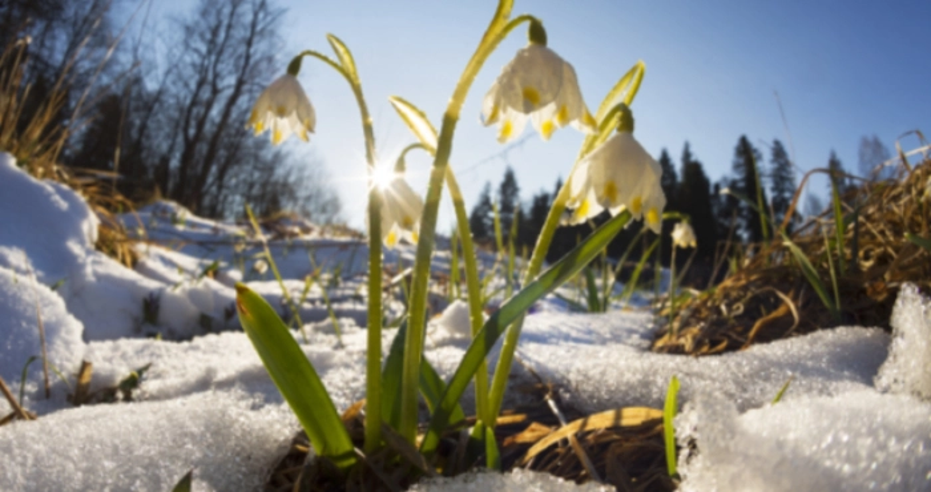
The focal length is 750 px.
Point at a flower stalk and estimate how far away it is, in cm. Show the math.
Pixel: (371, 246)
Edge pixels: (331, 35), (379, 442)
Apparent size = sqrt((379 - 331)^2 + (442 - 35)^2) = 410 px
Real size ≈ 11.6 cm
Depth = focal length * real size / apparent size = 750 * 11.6 / 410 = 21.2 cm
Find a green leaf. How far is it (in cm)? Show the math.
Pixel: (511, 317)
Edge pixels: (420, 447), (625, 210)
Apparent size = sqrt((625 - 420)^2 + (447 - 210)^2) = 313 px
Real size ≈ 8.6 cm
Depth = focal length * real size / apparent size = 750 * 8.6 / 313 = 20.6 cm
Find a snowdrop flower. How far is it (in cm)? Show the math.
Pixel: (536, 93)
Edge pixels: (483, 121), (575, 71)
Apparent size = sqrt((575 - 483)^2 + (121 - 71)^2) = 105 px
Real size ≈ 2.8 cm
Depth = focal length * real size / apparent size = 750 * 2.8 / 105 = 20.0 cm
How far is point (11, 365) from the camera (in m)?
0.300
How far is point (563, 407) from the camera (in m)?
0.267
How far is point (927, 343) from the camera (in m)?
0.215
